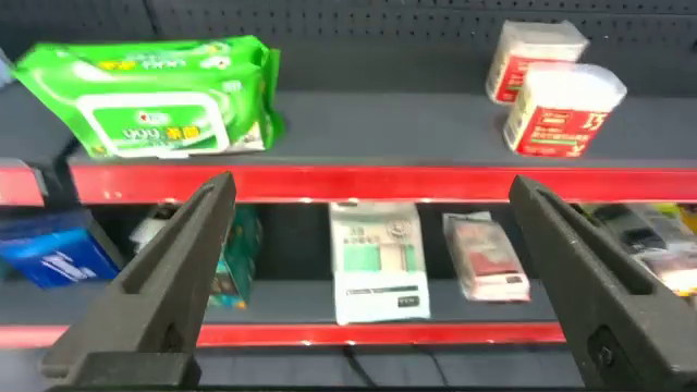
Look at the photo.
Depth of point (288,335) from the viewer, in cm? Around 67.7 centimetres.
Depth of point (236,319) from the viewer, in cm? Around 68.0 centimetres.
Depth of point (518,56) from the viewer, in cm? Around 41.4 centimetres.
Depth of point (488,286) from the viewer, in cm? Around 69.2 centimetres.
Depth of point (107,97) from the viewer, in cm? Around 30.7 centimetres.
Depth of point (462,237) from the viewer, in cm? Around 75.8 centimetres.
